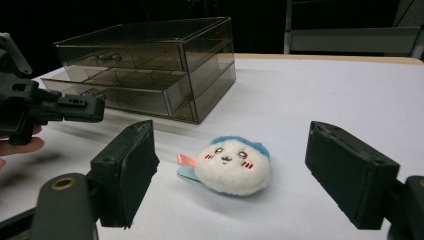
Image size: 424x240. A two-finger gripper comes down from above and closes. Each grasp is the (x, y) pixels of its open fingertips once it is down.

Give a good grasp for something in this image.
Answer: [[190, 156], [262, 213]]

